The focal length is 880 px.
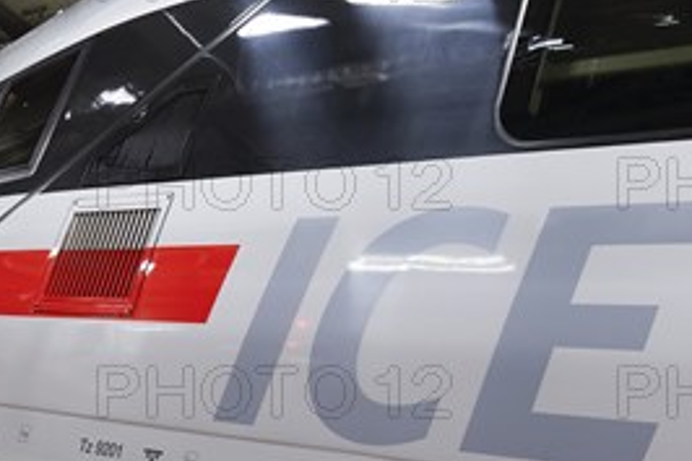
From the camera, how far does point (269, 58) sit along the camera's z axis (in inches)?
86.1

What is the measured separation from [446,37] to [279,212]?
52 cm

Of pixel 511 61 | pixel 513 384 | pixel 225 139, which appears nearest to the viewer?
pixel 513 384

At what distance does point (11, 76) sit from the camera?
9.75 ft

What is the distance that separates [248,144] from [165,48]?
554mm

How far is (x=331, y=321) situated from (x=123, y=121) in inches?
40.0

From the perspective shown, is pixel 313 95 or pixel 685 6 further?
pixel 313 95

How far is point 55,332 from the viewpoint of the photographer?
7.02ft

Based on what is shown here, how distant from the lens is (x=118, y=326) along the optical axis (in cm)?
204

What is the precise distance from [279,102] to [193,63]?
373 millimetres

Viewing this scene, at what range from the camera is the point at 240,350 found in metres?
1.82

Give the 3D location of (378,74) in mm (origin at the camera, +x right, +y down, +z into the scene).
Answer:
(72, -342, 1956)

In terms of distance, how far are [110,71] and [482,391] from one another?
5.23 feet

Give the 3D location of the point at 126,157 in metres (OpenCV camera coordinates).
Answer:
(-0.58, -0.19, 2.34)

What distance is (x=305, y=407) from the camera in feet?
5.56

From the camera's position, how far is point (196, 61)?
2350 millimetres

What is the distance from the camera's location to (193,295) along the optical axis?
1.96m

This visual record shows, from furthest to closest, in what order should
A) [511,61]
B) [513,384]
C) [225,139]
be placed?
[225,139] → [511,61] → [513,384]

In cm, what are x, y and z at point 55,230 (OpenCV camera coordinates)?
(-76, 0, 233)

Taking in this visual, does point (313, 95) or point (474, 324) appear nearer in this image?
point (474, 324)

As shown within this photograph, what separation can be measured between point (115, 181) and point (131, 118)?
0.19 metres

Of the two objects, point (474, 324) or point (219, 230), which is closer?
point (474, 324)

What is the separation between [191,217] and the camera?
2.08 m
